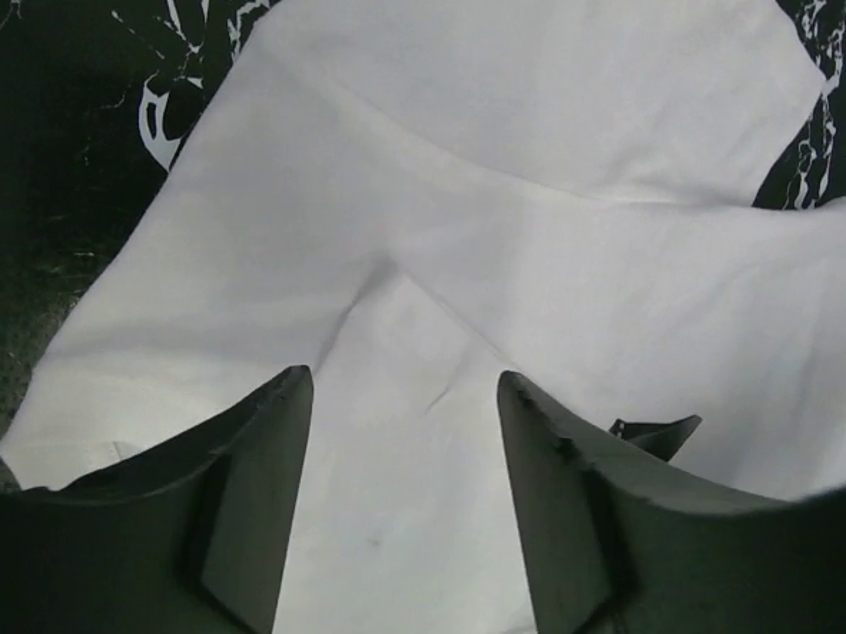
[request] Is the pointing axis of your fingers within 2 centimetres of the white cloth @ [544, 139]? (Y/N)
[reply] N.
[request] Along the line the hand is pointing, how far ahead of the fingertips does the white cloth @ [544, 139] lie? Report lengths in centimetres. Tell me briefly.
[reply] To be level with the white cloth @ [544, 139], the gripper must still advance 12.0 centimetres.
